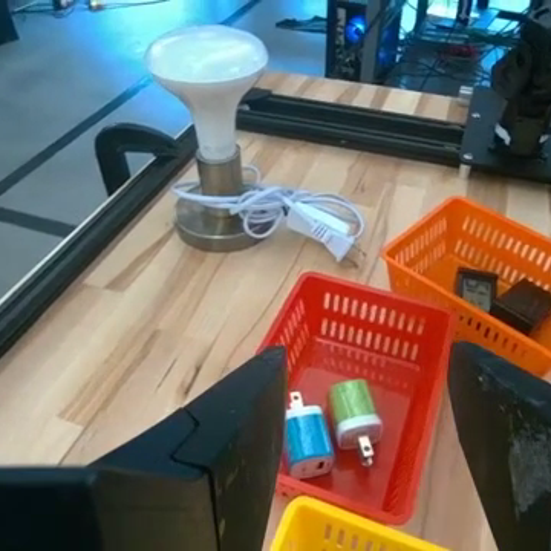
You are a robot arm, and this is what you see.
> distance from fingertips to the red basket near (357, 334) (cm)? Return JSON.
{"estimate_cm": 26.6}
